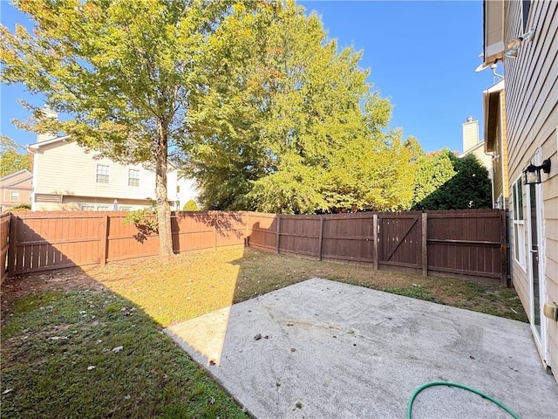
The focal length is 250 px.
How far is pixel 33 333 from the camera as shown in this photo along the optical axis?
3.25 meters

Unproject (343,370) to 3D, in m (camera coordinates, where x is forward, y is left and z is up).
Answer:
(2.46, -0.63, -1.57)

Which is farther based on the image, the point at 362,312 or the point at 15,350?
the point at 362,312

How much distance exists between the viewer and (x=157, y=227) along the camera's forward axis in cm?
859

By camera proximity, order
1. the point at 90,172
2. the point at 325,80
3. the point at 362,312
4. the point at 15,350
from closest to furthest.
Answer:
the point at 15,350 → the point at 362,312 → the point at 325,80 → the point at 90,172

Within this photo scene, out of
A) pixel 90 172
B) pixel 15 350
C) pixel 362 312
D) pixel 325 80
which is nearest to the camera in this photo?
pixel 15 350

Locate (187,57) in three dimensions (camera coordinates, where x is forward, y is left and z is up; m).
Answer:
(5.88, 2.15, 3.56)

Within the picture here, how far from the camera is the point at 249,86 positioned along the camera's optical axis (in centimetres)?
865

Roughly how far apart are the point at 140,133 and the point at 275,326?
21.6 ft

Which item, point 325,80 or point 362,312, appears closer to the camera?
point 362,312

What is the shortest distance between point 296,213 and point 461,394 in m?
10.9

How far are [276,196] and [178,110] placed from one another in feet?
18.3

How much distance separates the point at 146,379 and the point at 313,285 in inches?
148

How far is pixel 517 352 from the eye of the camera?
2734 mm

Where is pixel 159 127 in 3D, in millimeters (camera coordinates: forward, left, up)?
(7309, 3485, 2395)

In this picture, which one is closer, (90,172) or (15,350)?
(15,350)

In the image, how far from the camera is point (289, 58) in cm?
1198

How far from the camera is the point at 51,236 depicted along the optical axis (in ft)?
21.3

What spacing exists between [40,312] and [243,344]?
11.4 feet

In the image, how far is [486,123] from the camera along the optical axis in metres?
8.72

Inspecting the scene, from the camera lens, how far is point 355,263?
751cm

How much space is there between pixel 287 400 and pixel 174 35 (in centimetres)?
708

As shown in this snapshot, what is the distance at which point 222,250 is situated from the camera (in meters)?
10.3
